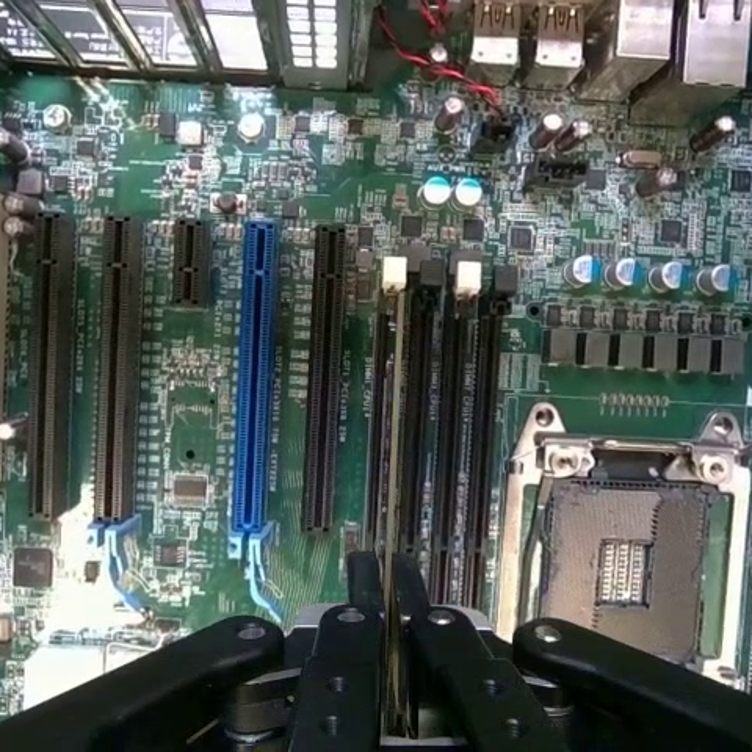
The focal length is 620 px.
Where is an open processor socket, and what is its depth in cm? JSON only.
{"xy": [629, 549], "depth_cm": 18.9}
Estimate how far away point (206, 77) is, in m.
0.182
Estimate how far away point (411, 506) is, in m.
0.188
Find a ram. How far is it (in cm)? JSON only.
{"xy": [383, 472], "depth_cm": 18.8}
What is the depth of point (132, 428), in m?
0.186
